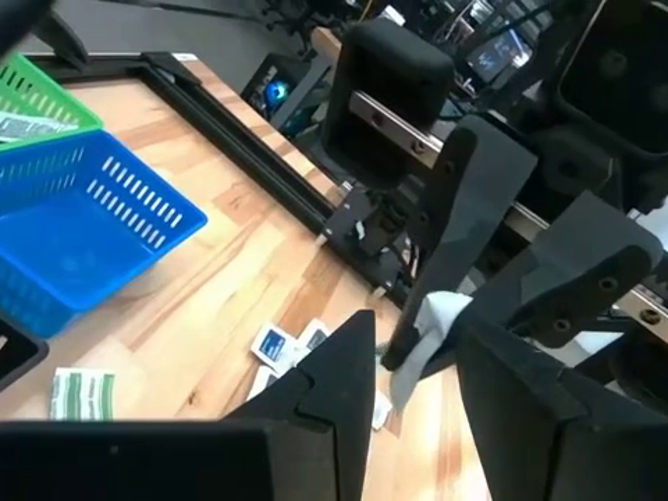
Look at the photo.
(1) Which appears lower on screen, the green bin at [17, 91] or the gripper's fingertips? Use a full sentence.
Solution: The gripper's fingertips are lower in the frame.
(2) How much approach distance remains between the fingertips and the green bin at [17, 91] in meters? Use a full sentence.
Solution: Along the gripper's pointing direction, the green bin at [17, 91] lies ahead of the fingertips by 0.28m.
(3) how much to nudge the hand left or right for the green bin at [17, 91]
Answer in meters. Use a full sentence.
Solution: The left/right gap between the gripper fingers and the green bin at [17, 91] measures 0.30m to the left.
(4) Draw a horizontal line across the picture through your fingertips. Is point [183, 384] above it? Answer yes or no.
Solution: No.
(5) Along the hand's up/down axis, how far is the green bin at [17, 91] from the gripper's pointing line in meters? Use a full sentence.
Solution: The vertical component of the green bin at [17, 91]'s offset from the gripper axis, in the wrist image, is 0.06m up.
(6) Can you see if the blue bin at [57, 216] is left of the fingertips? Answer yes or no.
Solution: yes
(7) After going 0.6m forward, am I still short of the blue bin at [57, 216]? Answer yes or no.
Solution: no
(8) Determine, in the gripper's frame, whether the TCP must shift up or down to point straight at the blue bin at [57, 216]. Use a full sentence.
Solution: In the gripper frame, pointing straight at the blue bin at [57, 216] requires the gripper to move down.
